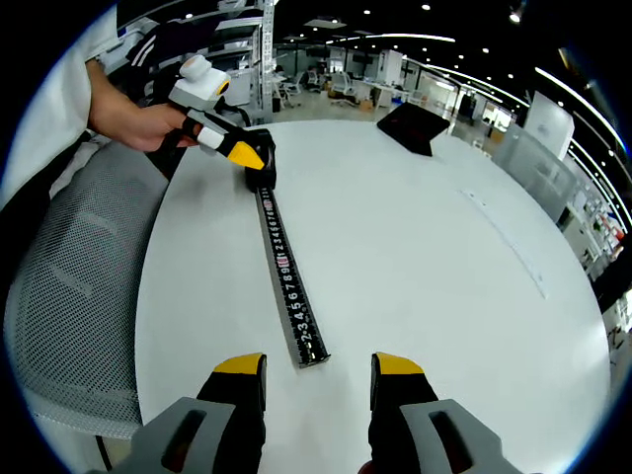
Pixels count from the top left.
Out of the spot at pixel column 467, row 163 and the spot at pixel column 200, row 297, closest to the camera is the spot at pixel column 200, row 297.
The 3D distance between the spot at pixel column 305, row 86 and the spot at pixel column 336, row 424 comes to 587.1 centimeters.
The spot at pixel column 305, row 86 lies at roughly 407.0 centimeters from the camera.
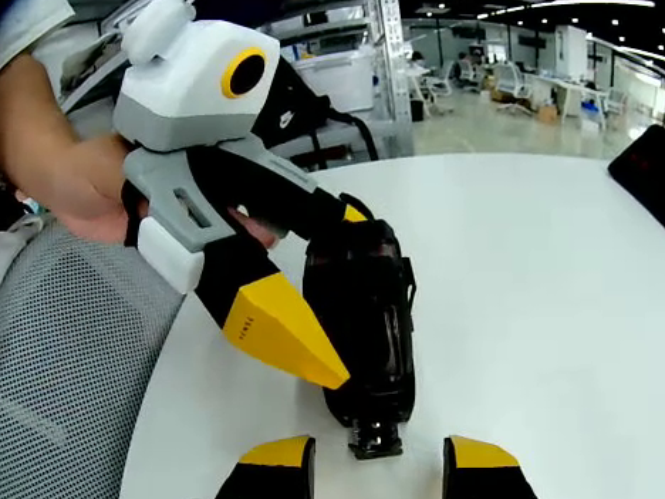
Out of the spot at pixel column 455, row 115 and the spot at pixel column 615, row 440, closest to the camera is the spot at pixel column 615, row 440.
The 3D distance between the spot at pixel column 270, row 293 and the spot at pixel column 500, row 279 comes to 18.3 centimeters.
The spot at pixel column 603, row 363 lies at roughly 12.5 centimeters from the camera.
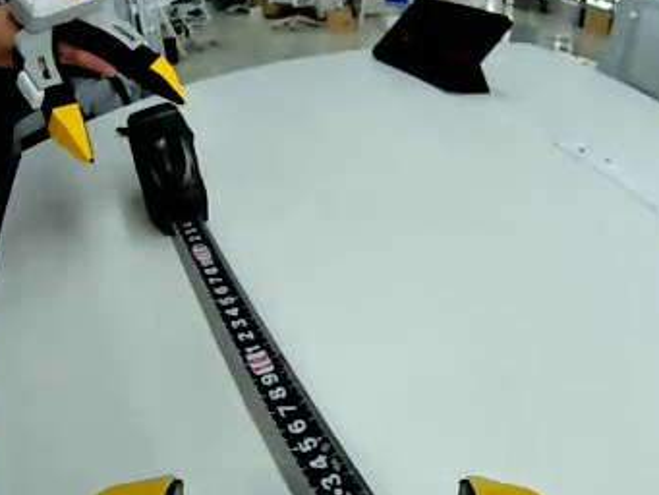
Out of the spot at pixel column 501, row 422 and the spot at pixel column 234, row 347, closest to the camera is the spot at pixel column 501, row 422.
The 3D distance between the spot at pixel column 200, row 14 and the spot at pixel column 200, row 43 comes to 108.9 centimeters.
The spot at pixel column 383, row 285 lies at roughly 25.2 centimeters from the camera.
